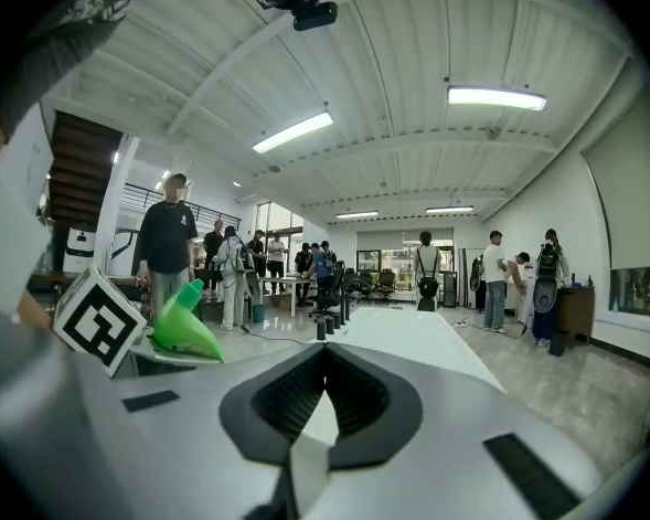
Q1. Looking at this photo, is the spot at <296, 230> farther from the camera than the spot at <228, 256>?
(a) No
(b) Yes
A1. b

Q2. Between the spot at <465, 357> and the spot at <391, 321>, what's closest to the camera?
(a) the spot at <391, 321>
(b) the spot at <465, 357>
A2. b

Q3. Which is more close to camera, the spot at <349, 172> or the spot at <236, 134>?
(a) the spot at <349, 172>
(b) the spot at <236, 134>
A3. b

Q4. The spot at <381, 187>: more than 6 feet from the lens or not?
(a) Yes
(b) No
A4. a

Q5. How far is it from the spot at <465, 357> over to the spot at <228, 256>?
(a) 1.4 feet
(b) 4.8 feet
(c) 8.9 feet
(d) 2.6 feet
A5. c

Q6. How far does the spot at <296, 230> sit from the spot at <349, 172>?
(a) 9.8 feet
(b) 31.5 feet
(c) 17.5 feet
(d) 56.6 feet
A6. a

